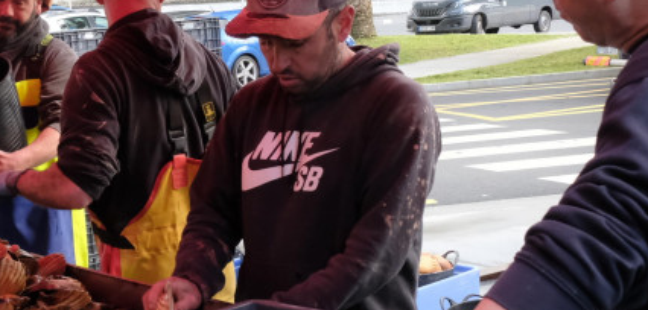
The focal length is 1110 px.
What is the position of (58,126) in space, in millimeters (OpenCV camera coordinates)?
(-911, -100, 3758)

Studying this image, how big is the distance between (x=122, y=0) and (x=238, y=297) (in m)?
1.09

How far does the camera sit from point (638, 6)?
1558mm

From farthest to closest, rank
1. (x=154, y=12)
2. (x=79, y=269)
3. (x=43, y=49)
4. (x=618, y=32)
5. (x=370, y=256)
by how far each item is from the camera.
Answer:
(x=43, y=49) → (x=154, y=12) → (x=79, y=269) → (x=370, y=256) → (x=618, y=32)

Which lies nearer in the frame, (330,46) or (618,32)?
(618,32)

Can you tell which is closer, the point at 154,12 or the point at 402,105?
the point at 402,105

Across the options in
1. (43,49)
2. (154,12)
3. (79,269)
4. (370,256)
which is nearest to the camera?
(370,256)

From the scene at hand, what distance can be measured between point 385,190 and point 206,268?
43 cm

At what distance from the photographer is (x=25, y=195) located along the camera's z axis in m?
3.00

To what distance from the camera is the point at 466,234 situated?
24.9ft

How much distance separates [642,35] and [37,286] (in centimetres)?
133

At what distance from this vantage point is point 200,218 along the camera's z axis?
102 inches

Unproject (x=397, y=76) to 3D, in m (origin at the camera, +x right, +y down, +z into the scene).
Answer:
(0.15, -0.17, 2.44)

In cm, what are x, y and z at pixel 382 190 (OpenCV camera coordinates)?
(12, 7, 231)

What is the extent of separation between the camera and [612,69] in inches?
762

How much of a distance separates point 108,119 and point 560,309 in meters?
2.03

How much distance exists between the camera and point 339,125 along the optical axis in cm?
240

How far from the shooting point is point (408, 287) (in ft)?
8.41

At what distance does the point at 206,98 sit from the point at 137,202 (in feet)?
1.26

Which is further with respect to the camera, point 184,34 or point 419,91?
point 184,34

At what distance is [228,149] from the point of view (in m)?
2.61

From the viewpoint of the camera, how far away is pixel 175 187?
128 inches

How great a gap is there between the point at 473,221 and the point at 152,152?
5.08 meters
